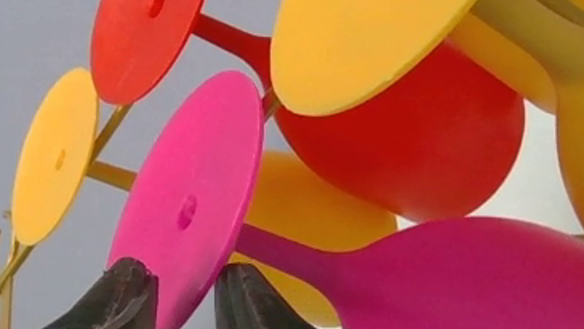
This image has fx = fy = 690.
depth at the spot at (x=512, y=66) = 25.9 centimetres
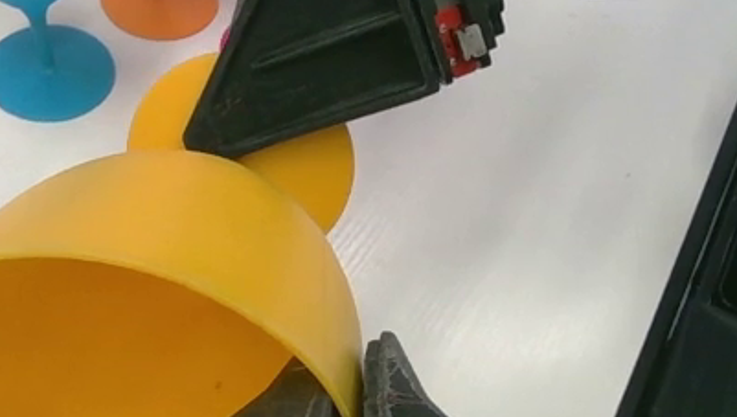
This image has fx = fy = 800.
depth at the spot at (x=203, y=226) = 12.7 centimetres
